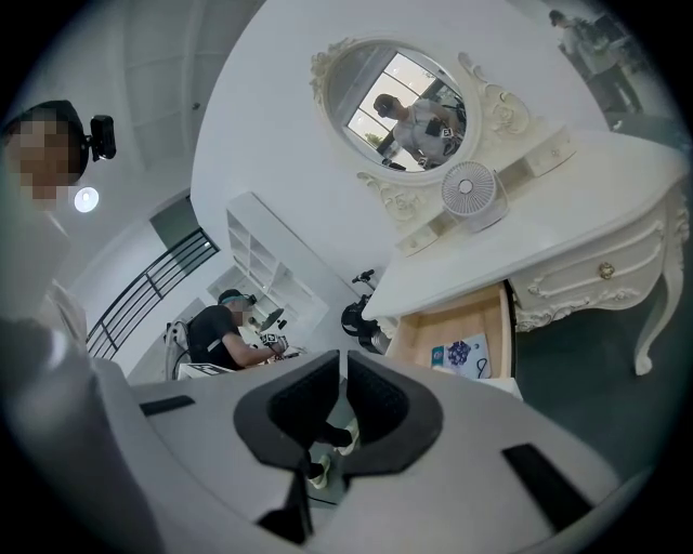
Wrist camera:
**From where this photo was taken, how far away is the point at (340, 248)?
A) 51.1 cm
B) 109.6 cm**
B

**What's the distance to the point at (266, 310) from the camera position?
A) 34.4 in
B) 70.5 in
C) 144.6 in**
C

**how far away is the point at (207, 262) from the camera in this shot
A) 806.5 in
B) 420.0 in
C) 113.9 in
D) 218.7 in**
C

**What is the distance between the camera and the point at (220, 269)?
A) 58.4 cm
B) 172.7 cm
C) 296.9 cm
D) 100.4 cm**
C

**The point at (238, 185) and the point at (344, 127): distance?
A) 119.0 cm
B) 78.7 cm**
A

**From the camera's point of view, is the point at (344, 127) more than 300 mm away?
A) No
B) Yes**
B

